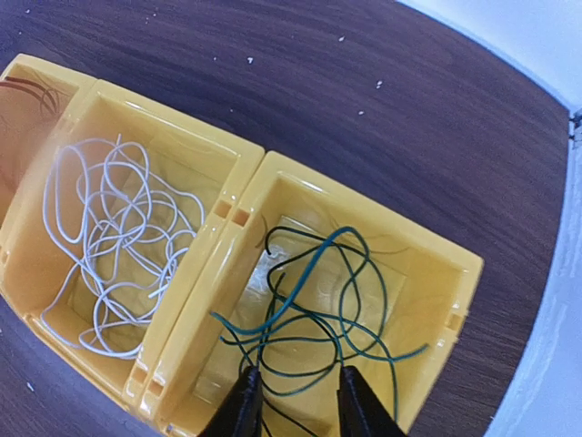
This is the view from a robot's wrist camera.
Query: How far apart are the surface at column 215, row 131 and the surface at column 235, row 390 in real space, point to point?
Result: 11.5 cm
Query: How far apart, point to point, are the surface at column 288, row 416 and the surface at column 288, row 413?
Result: 0.2 cm
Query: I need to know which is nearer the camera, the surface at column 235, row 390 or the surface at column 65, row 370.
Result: the surface at column 235, row 390
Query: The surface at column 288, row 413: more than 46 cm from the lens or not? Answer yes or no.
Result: no
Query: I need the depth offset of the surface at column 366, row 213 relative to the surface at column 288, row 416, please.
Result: -4.8 cm
